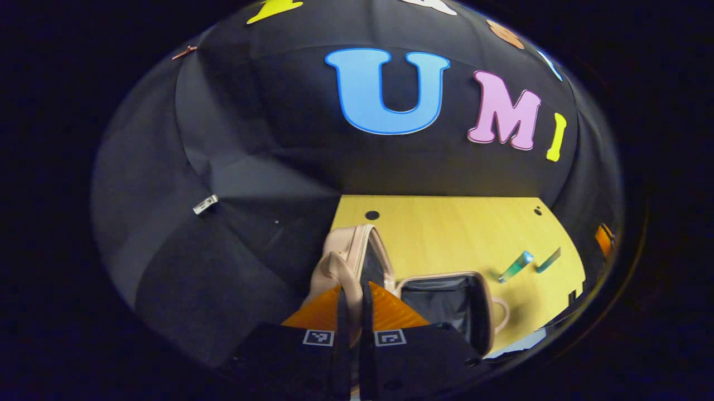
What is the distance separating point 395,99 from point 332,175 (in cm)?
39.3

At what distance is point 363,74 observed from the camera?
339 millimetres

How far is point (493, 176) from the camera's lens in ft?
1.949

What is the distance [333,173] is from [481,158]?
0.570 metres

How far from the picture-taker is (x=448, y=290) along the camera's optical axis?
1.221ft

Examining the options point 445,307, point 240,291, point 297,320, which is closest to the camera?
point 297,320

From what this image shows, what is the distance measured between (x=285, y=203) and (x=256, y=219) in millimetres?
141

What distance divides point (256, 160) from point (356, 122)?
1.199 feet

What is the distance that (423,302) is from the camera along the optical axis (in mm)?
359

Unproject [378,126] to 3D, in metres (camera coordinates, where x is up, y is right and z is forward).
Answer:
(0.249, 0.049, 0.461)

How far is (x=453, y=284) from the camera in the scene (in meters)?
0.368

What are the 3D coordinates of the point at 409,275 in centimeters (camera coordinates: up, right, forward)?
(-22.6, 13.6, 46.1)

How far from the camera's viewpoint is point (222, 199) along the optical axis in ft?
1.467

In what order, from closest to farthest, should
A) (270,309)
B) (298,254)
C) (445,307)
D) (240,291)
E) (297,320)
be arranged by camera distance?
(297,320)
(445,307)
(240,291)
(270,309)
(298,254)

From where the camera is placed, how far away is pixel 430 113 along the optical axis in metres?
0.427

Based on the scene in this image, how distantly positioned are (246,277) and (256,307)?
0.168 m

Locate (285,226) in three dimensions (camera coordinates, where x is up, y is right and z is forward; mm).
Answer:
(-102, -311, 696)

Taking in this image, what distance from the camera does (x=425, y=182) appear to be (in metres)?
0.667

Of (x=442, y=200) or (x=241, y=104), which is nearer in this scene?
(x=241, y=104)

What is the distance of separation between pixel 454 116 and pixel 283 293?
3.182 ft

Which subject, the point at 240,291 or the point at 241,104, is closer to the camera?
the point at 241,104

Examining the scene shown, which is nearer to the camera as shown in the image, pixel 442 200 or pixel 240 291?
pixel 240 291

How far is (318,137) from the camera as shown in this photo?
1.682ft
